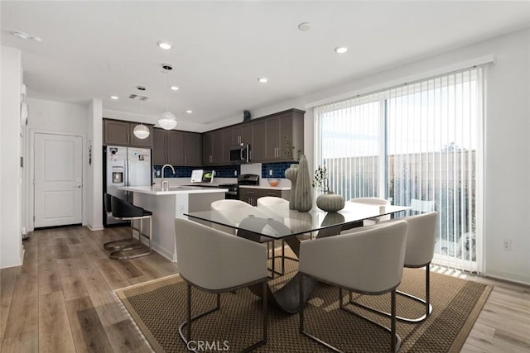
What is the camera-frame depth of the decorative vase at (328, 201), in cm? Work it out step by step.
Edges: (315, 201), (345, 201)
Physical span across the line of sight ~ 24.2 cm
Apparent span = 345 - 315 = 30 px
Focal length ~ 270 px
Depth = focal length * physical span / apparent span = 270 * 24.2 / 30 = 217.8 cm
